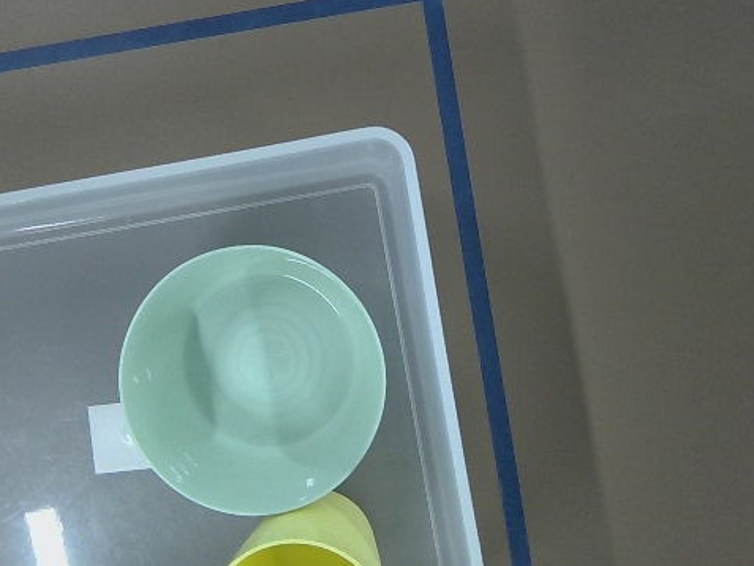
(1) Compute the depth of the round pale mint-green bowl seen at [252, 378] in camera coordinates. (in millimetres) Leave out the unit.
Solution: 372
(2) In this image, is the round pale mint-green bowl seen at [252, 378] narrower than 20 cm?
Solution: yes
